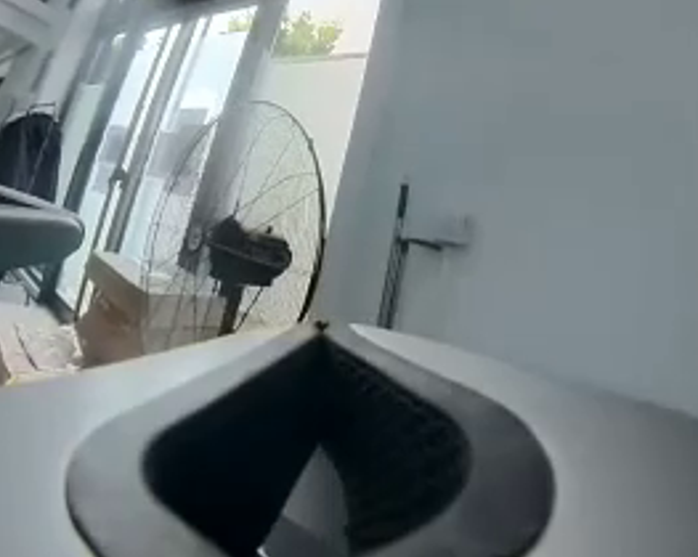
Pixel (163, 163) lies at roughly 230.2 cm from the camera.
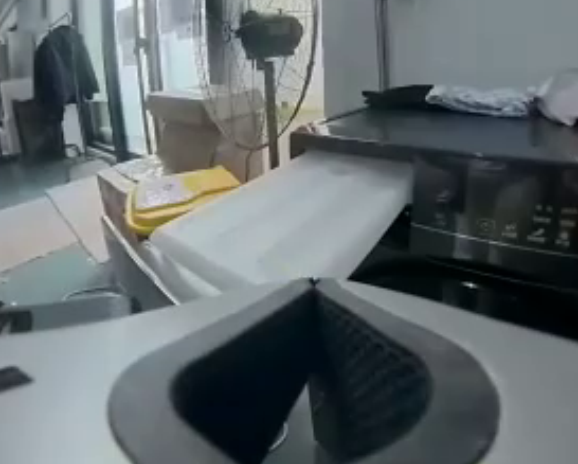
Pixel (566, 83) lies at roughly 33.8 cm from the camera.
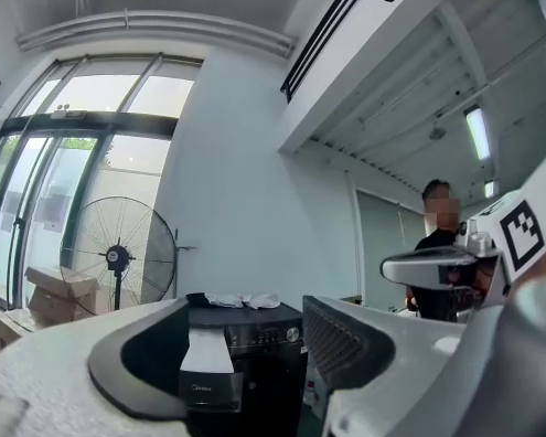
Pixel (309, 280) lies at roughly 165.3 cm from the camera.
